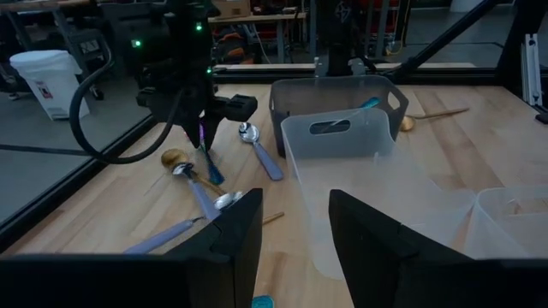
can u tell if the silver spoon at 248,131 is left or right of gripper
Left

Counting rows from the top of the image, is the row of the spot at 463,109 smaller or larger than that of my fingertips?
Smaller

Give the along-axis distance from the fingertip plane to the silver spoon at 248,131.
37.2 cm

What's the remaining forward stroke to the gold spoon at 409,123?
37.6 cm

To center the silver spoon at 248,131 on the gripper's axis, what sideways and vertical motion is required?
Left 5.9 cm; down 6.8 cm

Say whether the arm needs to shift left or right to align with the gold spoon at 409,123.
Right

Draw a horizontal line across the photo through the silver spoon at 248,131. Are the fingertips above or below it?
Below

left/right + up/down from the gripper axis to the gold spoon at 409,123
Right 22.2 cm; down 5.5 cm

